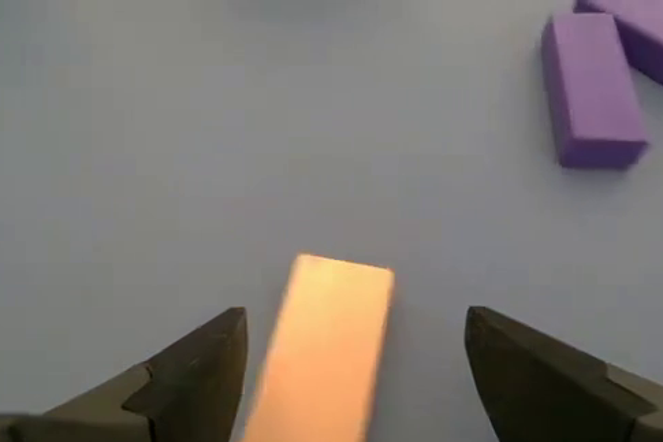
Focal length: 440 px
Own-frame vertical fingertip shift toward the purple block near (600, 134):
Up
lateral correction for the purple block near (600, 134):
Right
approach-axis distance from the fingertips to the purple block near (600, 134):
5.8 centimetres
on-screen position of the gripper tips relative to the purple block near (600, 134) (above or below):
Below
